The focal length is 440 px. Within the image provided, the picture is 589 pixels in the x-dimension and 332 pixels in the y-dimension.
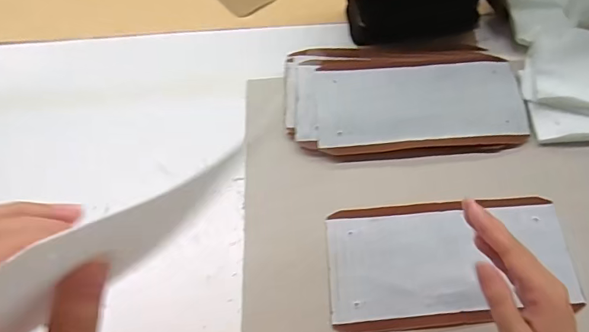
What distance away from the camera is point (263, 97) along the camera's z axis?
21.78 inches

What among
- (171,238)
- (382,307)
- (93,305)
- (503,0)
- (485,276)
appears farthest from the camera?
(503,0)

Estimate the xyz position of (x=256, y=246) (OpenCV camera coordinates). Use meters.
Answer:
(-0.038, 0.085, 0.466)

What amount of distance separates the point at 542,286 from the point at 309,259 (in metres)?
0.23

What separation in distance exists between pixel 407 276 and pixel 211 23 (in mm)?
435

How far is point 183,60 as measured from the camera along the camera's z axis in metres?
0.62

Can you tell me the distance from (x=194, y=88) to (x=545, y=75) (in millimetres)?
455

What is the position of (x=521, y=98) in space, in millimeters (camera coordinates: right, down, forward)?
(279, -84, 502)

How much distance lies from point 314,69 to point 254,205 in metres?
0.19

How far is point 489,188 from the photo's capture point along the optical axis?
478mm

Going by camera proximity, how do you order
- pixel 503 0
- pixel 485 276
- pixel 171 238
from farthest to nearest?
pixel 503 0 > pixel 171 238 > pixel 485 276

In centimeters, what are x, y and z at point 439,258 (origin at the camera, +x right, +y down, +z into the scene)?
(15.2, 9.7, 43.6)

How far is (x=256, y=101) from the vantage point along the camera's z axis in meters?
0.55

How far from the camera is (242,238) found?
47.6cm

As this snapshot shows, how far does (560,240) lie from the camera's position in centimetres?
42.5

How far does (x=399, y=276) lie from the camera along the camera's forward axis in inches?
17.09

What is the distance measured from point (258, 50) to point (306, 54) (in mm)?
72

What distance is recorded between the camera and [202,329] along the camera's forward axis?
0.44m

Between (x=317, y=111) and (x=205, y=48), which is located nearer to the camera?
(x=317, y=111)

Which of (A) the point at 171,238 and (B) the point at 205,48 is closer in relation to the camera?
(A) the point at 171,238

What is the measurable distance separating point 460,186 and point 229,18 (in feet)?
1.29

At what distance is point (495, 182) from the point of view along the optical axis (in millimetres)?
478

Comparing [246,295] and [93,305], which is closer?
[93,305]
